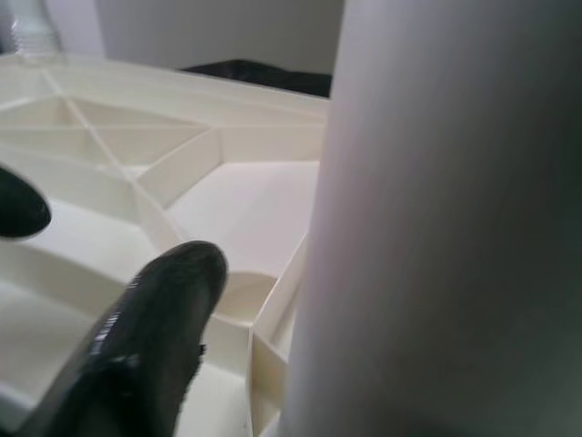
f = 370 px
**Question:** Find the distance between the spot at x=194, y=344 and the camera. No need to be exact.
**Answer:** Roughly 72 mm.

**Question:** What is the depth separation between the spot at x=550, y=318 and the spot at x=81, y=148, the farther of the two? No need to be exact.
**Answer:** 235 mm.

**Question:** camera to the spot at x=27, y=52 distance pls
No need to be exact.
**Answer:** Estimated at 459 mm.

**Question:** Roughly how far is the spot at x=27, y=52 from the spot at x=550, y=318 in the actual scene? No need to be exact.
**Answer:** roughly 589 mm

**Question:** What distance is the spot at x=554, y=149 from the camera at? No need to be exact.
**Answer:** That's 33 mm.

**Question:** From the camera, how far is the spot at x=484, y=191? No need to be exact.
**Answer:** About 37 mm.

